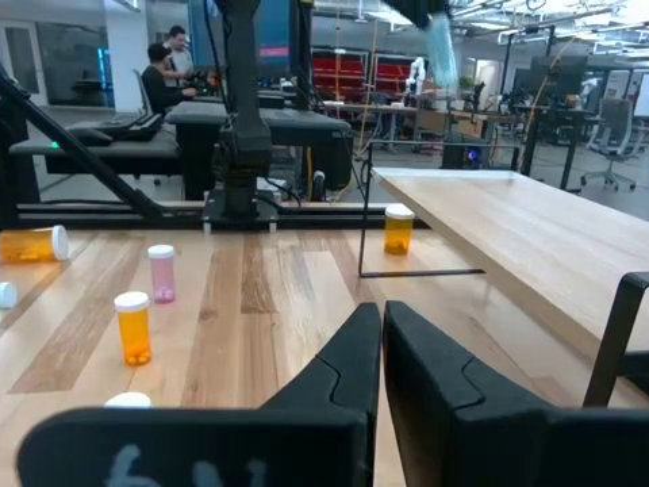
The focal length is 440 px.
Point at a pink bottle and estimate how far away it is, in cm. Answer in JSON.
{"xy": [160, 250], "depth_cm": 47.2}
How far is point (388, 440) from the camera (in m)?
0.324
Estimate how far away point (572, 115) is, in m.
3.725
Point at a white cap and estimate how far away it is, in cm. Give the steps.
Pixel: (133, 302)
Endpoints: (114, 301), (149, 301)
Apparent span = 149 - 114 = 35 px
True span ~ 2.8 cm
Distance = focal length * true span / apparent span = 440 * 2.8 / 35 = 35.2 cm
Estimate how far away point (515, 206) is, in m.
0.408
